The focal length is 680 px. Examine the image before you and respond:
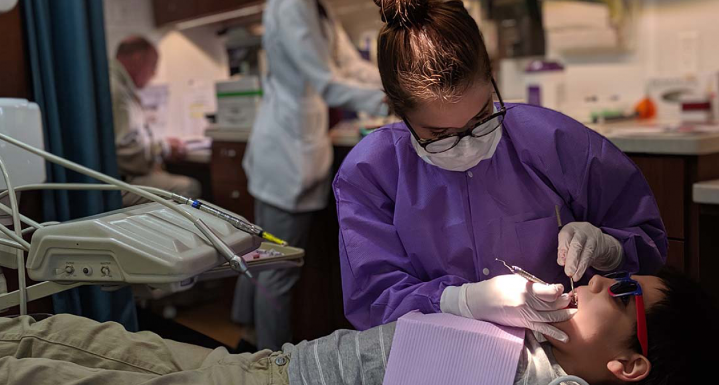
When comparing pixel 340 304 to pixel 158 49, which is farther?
pixel 158 49

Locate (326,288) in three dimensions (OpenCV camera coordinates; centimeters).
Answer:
(-12, 35, 245)

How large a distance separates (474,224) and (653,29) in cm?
176

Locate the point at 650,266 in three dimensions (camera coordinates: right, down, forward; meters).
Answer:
(0.50, 0.13, 1.17)

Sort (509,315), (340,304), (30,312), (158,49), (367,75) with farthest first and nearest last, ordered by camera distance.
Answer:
(158,49) > (367,75) > (340,304) > (30,312) > (509,315)

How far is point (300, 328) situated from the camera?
7.85ft

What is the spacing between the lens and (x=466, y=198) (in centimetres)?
112

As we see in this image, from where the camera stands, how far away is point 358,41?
3.32 metres

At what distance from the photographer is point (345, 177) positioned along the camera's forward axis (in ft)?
3.82

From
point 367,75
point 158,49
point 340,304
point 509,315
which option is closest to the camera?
point 509,315

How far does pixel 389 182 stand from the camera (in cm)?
115

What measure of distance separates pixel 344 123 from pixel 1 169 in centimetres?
183

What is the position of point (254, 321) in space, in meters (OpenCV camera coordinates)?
(-0.39, 0.48, 2.54)

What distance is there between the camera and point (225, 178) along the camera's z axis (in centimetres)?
288

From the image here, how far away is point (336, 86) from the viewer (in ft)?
7.12

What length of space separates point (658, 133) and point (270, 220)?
4.15 feet

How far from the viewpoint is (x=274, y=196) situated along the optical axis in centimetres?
233

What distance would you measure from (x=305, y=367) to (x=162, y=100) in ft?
10.2

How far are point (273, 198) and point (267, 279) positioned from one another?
275 millimetres

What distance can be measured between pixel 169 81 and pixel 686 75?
2732mm

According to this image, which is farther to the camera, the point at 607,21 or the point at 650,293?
the point at 607,21

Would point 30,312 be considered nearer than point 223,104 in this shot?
Yes

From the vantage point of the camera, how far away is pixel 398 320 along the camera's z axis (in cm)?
102
